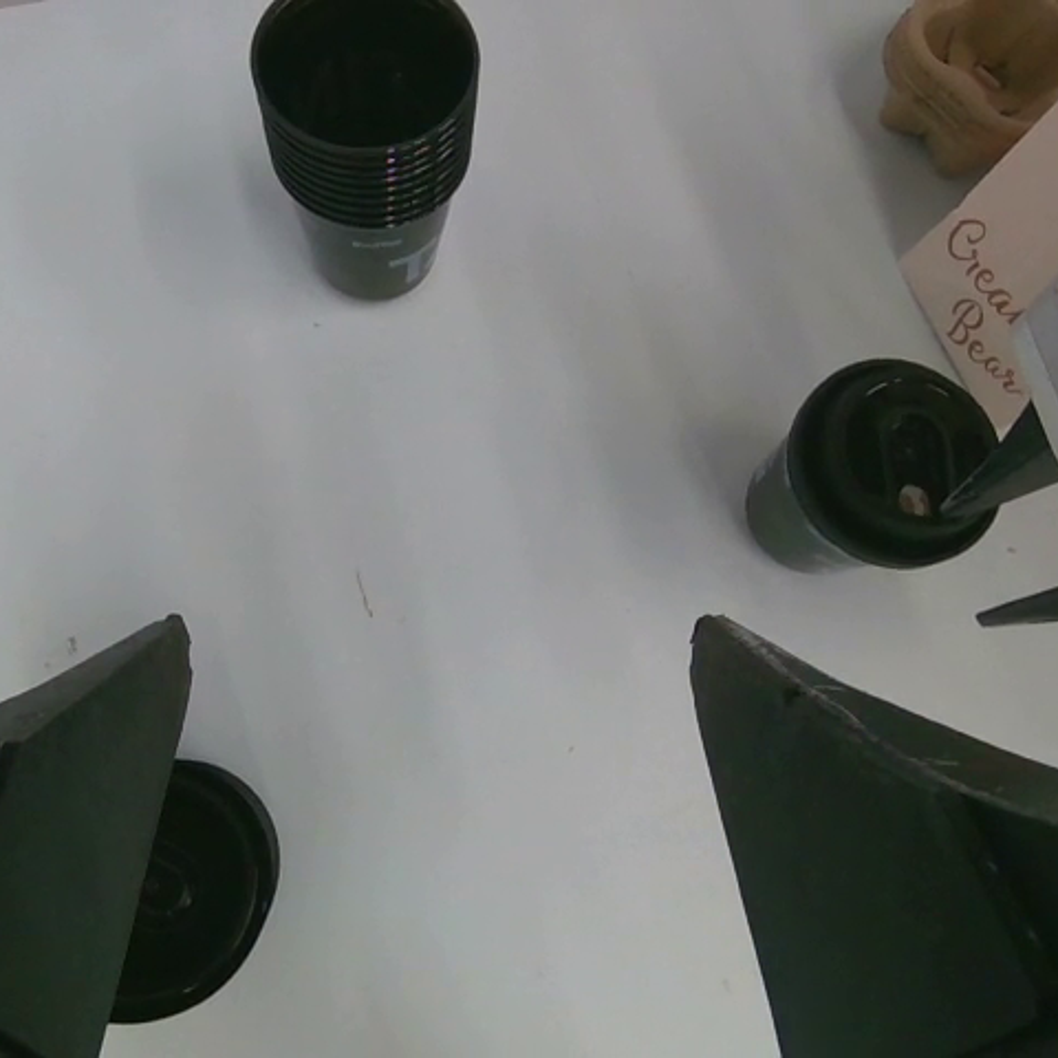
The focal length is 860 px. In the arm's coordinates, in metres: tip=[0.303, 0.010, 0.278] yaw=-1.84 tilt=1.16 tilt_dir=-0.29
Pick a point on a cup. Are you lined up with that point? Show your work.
Cup: pixel (366, 82)
Spot straight below the gripper: (422, 732)
Offset right in the picture ≈ -0.025 m
Offset up in the picture ≈ 0.269 m
Picture right, in the arm's axes = (cos(yaw), sin(yaw)) = (cos(-1.84), sin(-1.84)) = (-0.266, -0.964)
Picture up, in the arm's axes = (-sin(yaw), cos(yaw)) = (0.964, -0.266)
Move = offset right × picture right + offset up × picture up = -0.025 × (-0.266, -0.964) + 0.269 × (0.964, -0.266) = (0.266, -0.047) m
New position = tip + move = (0.303, 0.010) + (0.266, -0.047) = (0.569, -0.037) m
Length of the move = √(0.266² + (-0.047)²) = 0.270 m
Lined up (within 0.02 m)? 0.270 ≥ 0.02, so no
